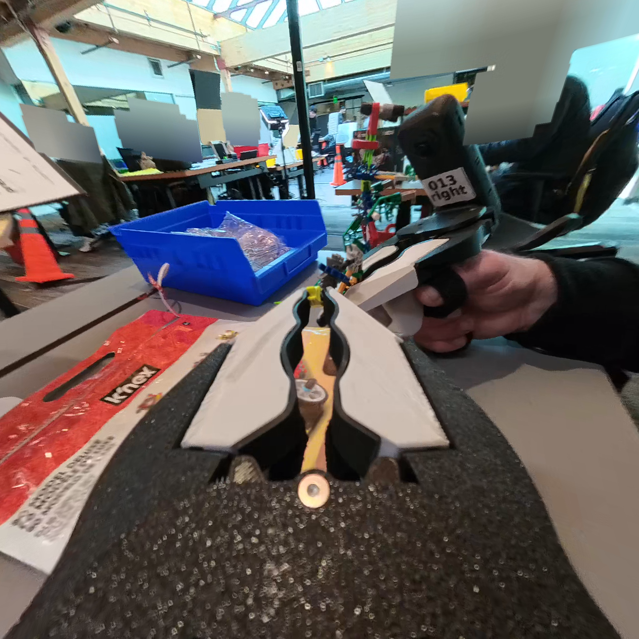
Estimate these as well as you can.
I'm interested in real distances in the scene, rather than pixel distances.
Distance, pixel (608,323) to pixel (405,302)? Roughly is fine. Tell me briefly.
The estimated distance from pixel (405,302) to pixel (608,323) is 0.18 m.
So how far is pixel (504,197) from pixel (289,316)? Roughly is fine. Tell me briefly.
Pixel (504,197) and pixel (289,316) are 1.66 m apart.
Between pixel (353,358) and pixel (405,302), which is nearer the lens? Answer in a sentence.
Of pixel (353,358) and pixel (405,302), the one nearer the lens is pixel (353,358).
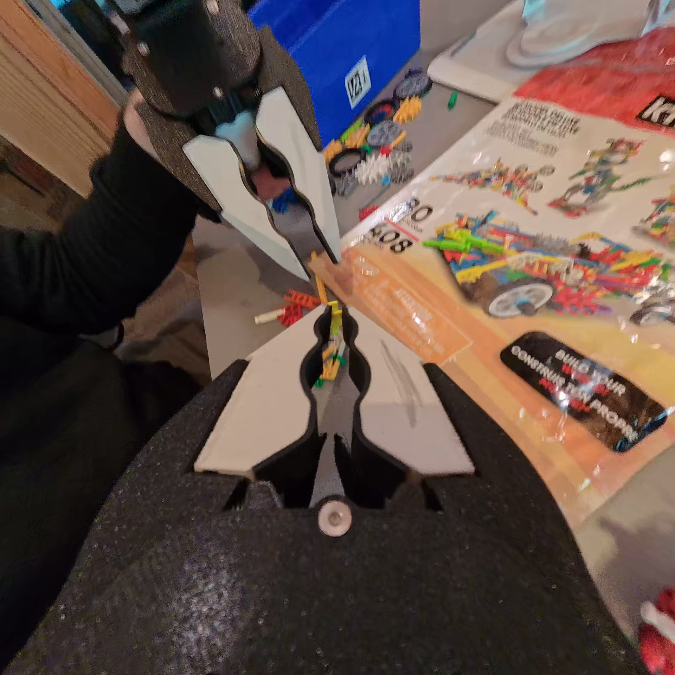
Distance, pixel (654,308) to pixel (26,360)? Roughly is fine. Tell me briefly.
The estimated distance from pixel (26,360) to pixel (654,308) is 0.46 m.
So how far is pixel (244,333) from pixel (117,197)? Roughly is fine. Tell me briefly.
Pixel (244,333) and pixel (117,197) are 0.16 m apart.
Between pixel (654,308) and pixel (117,197), which is nearer the lens? Answer in a sentence.
Of pixel (654,308) and pixel (117,197), the one nearer the lens is pixel (654,308).
